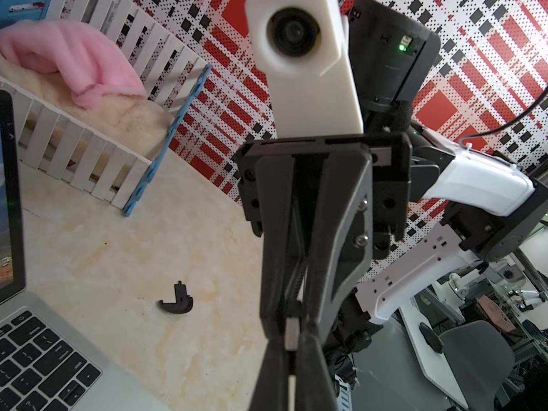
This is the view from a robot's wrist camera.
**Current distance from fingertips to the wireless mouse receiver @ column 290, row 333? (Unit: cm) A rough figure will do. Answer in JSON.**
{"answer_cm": 1}

